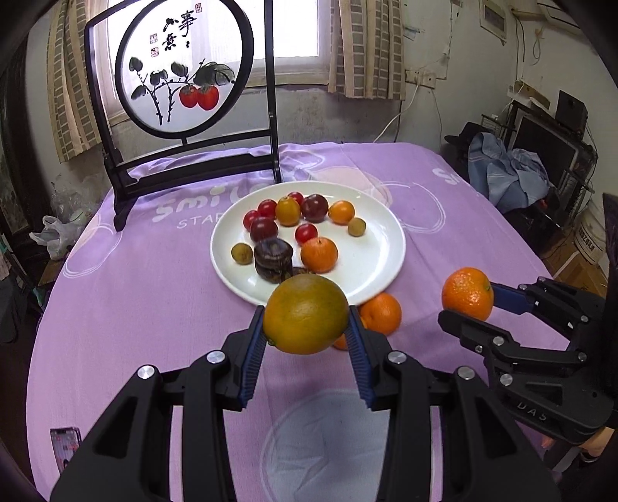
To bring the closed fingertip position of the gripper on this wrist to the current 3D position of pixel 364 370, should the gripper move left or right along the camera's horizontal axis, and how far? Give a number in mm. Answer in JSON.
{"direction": "right", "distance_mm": 22}

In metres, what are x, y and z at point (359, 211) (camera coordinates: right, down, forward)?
(0.086, -0.067, 0.363)

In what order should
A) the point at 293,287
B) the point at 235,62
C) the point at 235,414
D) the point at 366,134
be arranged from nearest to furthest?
the point at 293,287 < the point at 235,414 < the point at 235,62 < the point at 366,134

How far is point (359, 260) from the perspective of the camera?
0.990ft

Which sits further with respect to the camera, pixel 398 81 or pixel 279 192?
pixel 398 81

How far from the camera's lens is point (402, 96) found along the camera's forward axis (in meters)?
0.772

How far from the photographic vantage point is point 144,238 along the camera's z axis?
13.42 inches

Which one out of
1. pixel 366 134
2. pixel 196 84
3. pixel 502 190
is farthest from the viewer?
pixel 366 134

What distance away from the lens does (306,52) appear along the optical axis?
2.540 ft

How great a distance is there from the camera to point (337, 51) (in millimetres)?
639

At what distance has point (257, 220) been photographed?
304 mm

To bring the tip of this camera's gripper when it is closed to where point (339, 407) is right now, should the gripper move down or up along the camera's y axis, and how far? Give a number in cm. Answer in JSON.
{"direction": "down", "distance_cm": 10.6}

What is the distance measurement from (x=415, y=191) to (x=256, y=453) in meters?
0.474

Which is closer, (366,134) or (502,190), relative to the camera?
(502,190)

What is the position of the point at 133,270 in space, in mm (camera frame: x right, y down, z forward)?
(-261, 24, 293)

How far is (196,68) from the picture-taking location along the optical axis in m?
0.264

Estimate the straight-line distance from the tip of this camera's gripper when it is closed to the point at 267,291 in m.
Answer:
0.144

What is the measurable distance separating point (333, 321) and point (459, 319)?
0.293ft

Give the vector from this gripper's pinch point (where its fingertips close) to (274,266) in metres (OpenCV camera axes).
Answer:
(-0.032, -0.022, 0.117)

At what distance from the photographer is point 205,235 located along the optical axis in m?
0.341

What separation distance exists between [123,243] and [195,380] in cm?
40.2

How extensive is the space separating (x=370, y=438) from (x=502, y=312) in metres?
0.239

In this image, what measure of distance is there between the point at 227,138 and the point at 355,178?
25.2cm

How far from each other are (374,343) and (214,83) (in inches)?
15.84

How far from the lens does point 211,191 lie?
16.93 inches

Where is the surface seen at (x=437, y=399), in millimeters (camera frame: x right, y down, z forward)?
(46, 50, 61)

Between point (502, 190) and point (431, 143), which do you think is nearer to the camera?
point (502, 190)
